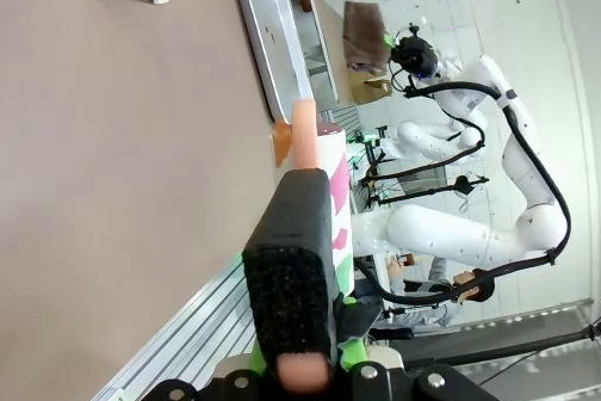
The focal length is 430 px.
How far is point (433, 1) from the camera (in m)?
3.590
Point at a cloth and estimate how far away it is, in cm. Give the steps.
Position in the image: (366, 50)
Endpoints: (342, 38), (383, 38)
Size in pixels = 383 - 342 = 41 px
Actual size: about 8.7 cm
Depth = focal length * actual size / size in pixels = 430 * 8.7 / 41 = 91.2 cm
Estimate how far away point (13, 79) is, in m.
0.272
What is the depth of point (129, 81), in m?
0.421
